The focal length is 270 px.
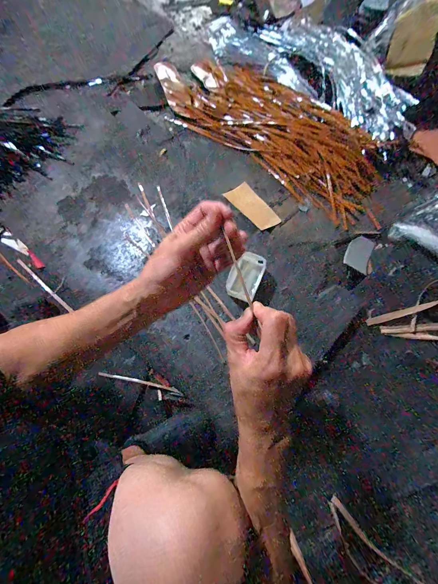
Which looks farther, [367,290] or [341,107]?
[341,107]

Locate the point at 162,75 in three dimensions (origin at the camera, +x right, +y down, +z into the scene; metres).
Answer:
(-0.176, -0.671, 0.822)

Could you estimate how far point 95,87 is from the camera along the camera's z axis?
0.848 metres

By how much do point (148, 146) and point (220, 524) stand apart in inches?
35.25

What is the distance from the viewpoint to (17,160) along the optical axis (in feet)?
2.406

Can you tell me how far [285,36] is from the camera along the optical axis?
34.00 inches

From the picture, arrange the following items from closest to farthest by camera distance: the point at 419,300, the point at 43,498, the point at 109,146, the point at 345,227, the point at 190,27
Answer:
the point at 43,498 < the point at 419,300 < the point at 345,227 < the point at 109,146 < the point at 190,27

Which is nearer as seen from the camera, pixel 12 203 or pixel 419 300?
pixel 419 300

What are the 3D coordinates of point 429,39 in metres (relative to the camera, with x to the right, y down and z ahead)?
(0.496, -0.593, 0.624)

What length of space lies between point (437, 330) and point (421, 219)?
0.875ft

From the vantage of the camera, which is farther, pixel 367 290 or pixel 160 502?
pixel 367 290

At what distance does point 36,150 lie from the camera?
0.749m

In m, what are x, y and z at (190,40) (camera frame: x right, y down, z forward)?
(-0.101, -0.878, 0.929)

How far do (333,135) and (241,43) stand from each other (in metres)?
0.490

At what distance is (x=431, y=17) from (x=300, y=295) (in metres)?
0.718

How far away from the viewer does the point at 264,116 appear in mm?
775

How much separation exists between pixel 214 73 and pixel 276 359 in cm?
96.9

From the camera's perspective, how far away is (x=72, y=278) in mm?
695

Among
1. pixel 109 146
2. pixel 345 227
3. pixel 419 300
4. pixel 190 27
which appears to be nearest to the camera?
pixel 419 300

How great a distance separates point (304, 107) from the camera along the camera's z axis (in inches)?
29.82

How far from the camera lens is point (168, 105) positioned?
2.677ft

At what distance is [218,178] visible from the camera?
0.777m

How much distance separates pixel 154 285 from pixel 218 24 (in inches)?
42.79
